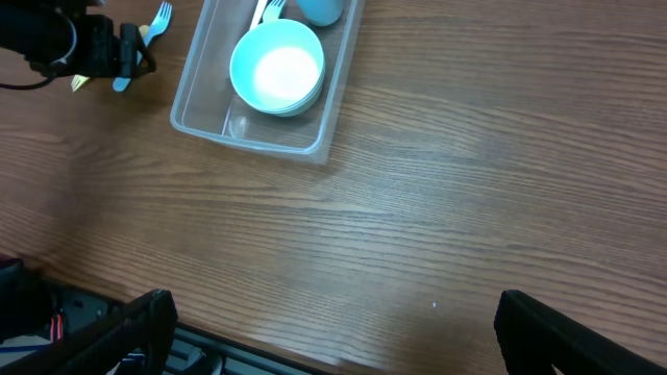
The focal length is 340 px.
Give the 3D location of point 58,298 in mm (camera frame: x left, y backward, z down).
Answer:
(371, -457, 153)

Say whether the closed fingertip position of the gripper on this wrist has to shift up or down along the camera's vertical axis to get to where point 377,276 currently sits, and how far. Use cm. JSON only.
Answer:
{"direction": "down", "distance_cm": 7.6}

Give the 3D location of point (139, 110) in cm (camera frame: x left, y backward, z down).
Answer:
(29.7, -52.1, -11.7)

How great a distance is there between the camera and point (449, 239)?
0.41 metres

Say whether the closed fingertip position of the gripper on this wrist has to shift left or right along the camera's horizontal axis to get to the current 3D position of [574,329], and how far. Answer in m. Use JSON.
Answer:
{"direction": "right", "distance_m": 0.050}

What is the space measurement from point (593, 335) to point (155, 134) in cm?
55.3

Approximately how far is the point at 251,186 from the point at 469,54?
0.34 m

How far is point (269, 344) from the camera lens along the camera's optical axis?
0.42 meters

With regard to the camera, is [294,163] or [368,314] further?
[294,163]

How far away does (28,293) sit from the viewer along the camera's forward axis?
16.65 inches

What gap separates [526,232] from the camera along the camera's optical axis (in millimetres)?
393

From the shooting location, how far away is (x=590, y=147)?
397 millimetres

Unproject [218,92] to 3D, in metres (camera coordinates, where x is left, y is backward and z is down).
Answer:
(0.159, -0.479, -0.133)

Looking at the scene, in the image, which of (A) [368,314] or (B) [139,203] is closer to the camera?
(A) [368,314]

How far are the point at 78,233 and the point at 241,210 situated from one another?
0.26 metres

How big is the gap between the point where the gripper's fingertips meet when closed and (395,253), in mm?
333

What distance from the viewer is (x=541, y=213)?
0.39 m

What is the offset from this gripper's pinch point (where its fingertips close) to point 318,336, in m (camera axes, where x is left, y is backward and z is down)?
(0.015, -0.318, 0.150)

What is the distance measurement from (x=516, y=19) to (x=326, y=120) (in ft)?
0.98

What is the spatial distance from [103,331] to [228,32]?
0.48 metres

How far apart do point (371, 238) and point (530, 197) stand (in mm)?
195

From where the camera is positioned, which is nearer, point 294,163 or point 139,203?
point 294,163

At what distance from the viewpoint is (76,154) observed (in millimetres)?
527

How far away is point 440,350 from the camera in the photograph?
1.268ft

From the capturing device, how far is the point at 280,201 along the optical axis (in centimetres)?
45.3
